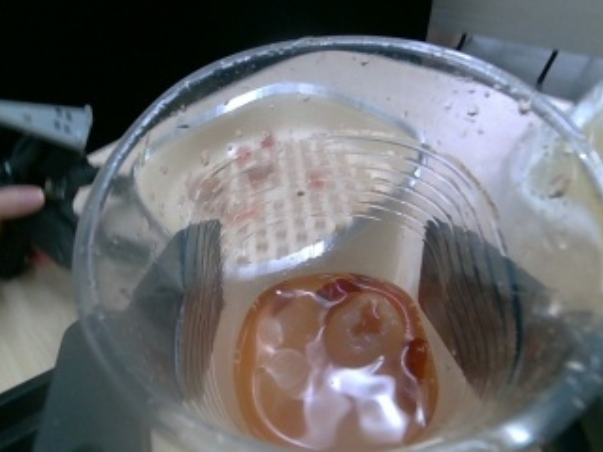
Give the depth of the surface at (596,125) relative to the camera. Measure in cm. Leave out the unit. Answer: 19.8
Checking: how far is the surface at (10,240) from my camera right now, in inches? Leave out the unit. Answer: 13.0
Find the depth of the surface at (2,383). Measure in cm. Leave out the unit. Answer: 28.7
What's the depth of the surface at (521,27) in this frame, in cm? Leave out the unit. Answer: 156.9
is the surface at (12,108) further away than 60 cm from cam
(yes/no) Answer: no
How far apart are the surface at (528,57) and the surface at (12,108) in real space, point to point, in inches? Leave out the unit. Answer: 84.6
